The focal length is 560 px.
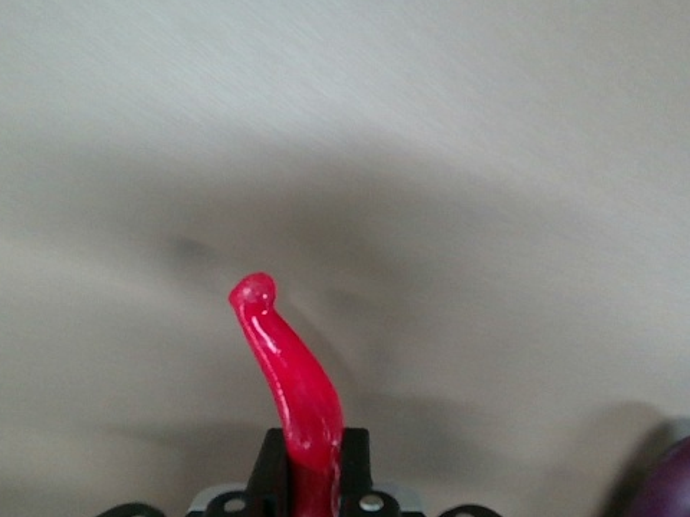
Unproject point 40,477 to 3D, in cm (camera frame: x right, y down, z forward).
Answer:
(-9.5, 6.9, 17.5)

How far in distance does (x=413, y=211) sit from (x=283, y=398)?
6.5 cm

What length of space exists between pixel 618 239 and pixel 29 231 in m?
0.175

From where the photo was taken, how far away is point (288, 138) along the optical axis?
0.157m

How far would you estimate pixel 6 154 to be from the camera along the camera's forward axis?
0.503ft

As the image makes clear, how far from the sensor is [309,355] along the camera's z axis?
146 mm

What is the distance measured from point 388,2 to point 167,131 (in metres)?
0.071

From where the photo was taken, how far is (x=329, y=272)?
0.547 feet

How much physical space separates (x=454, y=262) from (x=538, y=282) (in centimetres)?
2.7

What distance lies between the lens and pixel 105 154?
155mm

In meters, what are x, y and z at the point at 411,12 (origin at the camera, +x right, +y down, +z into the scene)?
(0.018, -0.068, 0.152)

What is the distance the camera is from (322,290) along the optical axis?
6.60 inches

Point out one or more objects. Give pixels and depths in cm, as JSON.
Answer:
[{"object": "red chili pepper", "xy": [296, 397], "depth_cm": 14.2}]

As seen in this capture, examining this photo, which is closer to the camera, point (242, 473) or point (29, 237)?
point (29, 237)

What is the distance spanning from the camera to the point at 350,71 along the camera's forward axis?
0.154 meters

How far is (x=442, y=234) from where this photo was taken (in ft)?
0.546

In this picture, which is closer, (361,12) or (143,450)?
(361,12)

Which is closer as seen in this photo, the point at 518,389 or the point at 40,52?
the point at 40,52
